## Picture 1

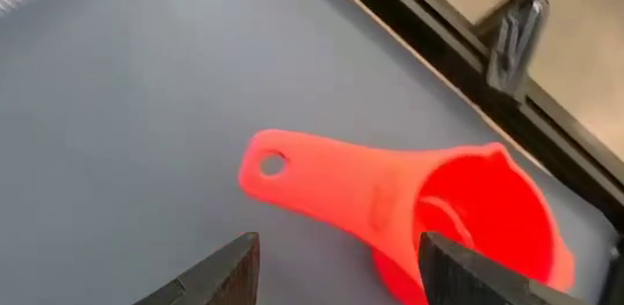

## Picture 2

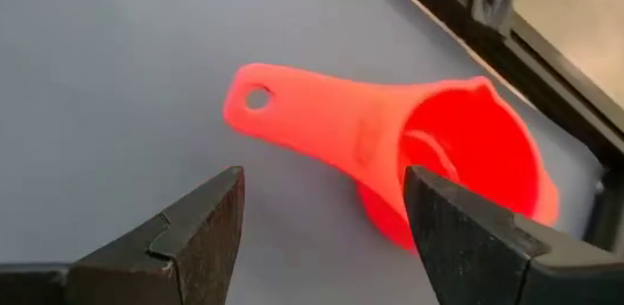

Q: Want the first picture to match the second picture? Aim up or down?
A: Down.
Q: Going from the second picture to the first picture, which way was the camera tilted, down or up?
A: Up.
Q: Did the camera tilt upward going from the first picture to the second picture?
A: No.
